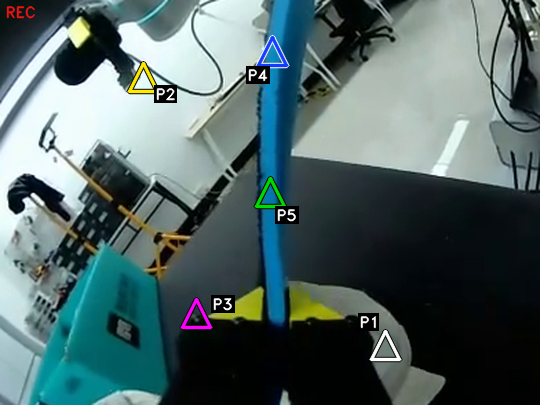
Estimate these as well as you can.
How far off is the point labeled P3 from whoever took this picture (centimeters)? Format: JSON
{"value_cm": 42.2}

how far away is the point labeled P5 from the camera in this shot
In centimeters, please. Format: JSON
{"value_cm": 8.6}

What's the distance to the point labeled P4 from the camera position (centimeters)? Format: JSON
{"value_cm": 7.3}

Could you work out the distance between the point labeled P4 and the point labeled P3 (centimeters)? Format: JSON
{"value_cm": 42.6}

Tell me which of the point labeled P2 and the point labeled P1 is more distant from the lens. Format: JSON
{"value": "point labeled P2"}

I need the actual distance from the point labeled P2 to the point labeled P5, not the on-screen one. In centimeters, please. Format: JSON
{"value_cm": 308.6}

